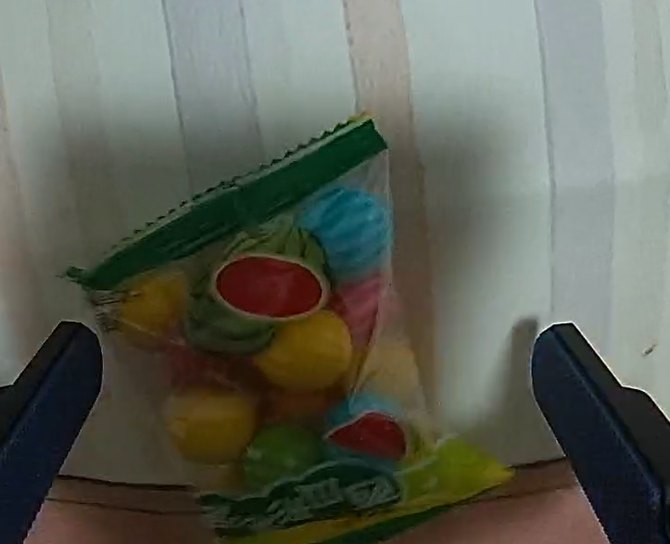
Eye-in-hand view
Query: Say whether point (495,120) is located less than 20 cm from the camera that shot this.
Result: yes
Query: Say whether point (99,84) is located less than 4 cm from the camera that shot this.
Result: no
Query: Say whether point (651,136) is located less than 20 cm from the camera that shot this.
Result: yes
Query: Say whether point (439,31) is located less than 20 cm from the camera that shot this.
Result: yes
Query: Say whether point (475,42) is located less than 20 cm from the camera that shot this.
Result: yes
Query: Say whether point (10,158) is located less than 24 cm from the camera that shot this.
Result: yes
